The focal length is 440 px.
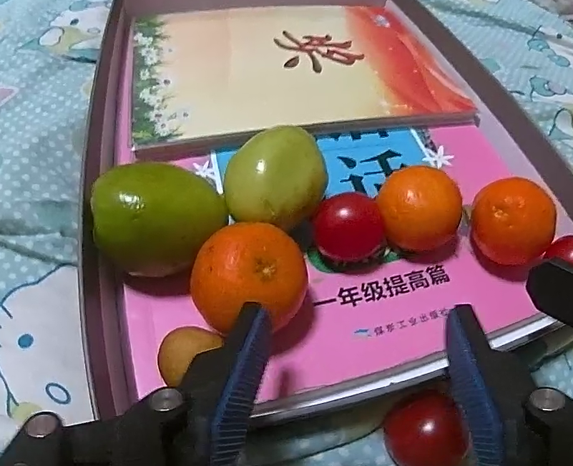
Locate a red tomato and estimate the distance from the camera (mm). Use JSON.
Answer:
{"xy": [348, 225], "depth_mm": 169}

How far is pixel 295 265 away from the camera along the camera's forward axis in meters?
0.147

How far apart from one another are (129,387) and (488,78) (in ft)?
0.836

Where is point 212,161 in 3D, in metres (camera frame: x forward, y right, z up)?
(0.211, -0.037, 0.034)

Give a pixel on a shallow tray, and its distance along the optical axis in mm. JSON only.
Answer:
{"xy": [105, 343], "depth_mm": 140}

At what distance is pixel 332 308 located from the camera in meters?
0.170

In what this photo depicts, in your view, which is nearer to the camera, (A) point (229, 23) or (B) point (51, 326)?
(B) point (51, 326)

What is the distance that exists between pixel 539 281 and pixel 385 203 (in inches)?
2.97

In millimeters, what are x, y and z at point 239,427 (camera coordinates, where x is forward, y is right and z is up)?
(88, -11, -41)

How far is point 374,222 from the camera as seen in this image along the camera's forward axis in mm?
173

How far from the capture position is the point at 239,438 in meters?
0.088

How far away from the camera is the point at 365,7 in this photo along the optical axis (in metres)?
0.319

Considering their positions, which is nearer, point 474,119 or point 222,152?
point 222,152

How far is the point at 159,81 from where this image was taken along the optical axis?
0.759 feet

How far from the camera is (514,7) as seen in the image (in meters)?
0.402

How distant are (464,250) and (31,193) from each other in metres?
0.197

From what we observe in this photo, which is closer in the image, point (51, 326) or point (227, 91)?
point (51, 326)

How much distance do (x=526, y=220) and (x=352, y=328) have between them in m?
0.085

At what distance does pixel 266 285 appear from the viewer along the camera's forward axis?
0.453 ft
